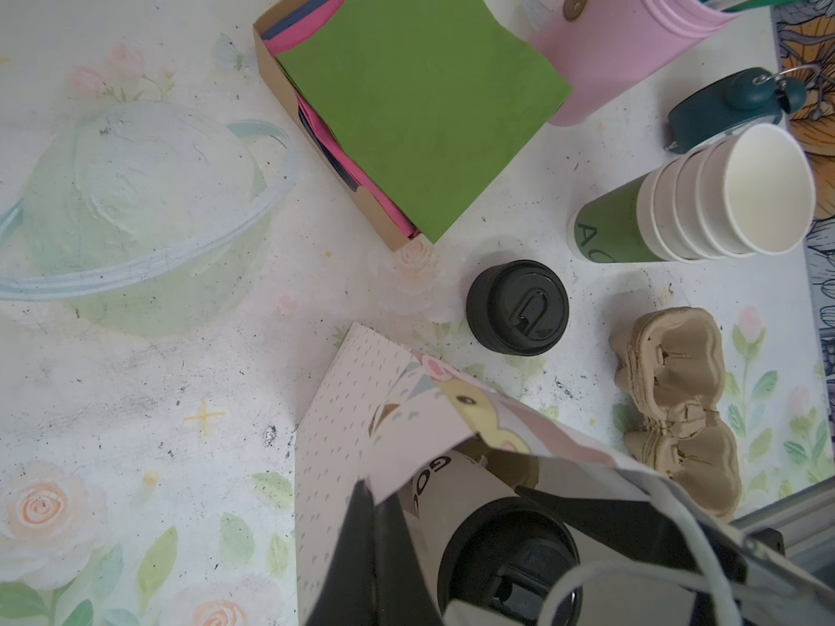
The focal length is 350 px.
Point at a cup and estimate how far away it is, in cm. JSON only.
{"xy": [754, 185], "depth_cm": 25.0}
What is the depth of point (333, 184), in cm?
34.6
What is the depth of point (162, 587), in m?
0.306
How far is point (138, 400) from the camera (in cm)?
30.5
